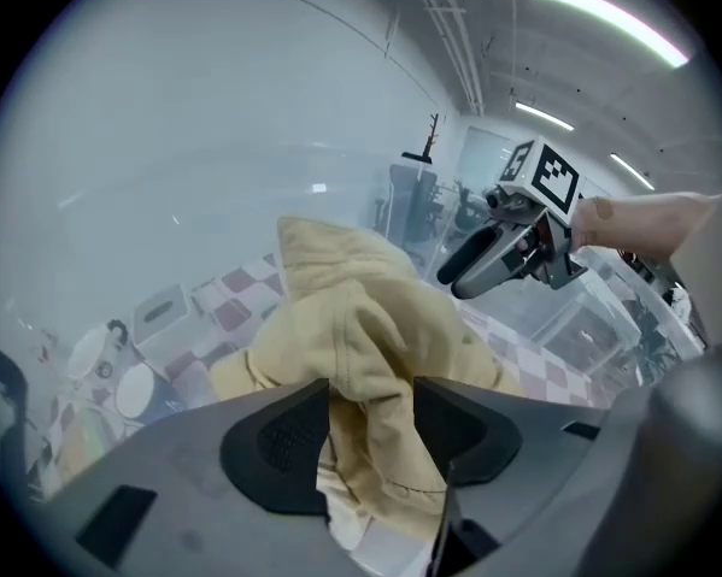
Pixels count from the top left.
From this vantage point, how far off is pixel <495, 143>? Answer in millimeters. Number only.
3034

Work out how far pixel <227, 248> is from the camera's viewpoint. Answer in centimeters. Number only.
42.3

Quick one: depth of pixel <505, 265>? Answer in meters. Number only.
0.144

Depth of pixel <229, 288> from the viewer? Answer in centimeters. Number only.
38.7

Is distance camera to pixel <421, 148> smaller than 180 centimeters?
no

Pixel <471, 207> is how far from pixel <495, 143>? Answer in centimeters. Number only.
517.0

